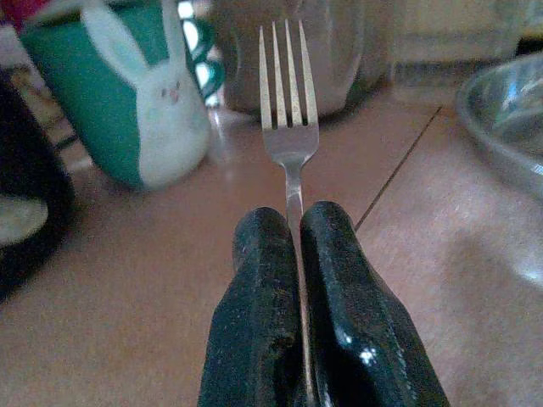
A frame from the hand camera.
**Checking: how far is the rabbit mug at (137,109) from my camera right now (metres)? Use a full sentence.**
The estimated depth of the rabbit mug at (137,109) from the camera is 0.173 meters.

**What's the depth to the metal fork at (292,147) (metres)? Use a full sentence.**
Seen from the camera, the metal fork at (292,147) lies at a depth of 0.129 meters.

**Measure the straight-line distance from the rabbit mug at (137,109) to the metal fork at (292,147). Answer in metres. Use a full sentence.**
The actual distance between the rabbit mug at (137,109) and the metal fork at (292,147) is close to 0.093 meters.

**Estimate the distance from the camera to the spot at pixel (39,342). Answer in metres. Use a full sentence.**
The camera sees the spot at pixel (39,342) at a depth of 0.142 meters.

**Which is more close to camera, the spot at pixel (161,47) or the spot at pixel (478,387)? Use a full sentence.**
In this photo, of the spot at pixel (161,47) and the spot at pixel (478,387), the one closer to the camera is the spot at pixel (478,387).

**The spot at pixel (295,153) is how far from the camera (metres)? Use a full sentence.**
In camera coordinates, the spot at pixel (295,153) has a depth of 0.128 meters.

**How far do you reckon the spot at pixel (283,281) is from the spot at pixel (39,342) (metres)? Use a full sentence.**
The estimated distance from the spot at pixel (39,342) to the spot at pixel (283,281) is 0.132 meters.

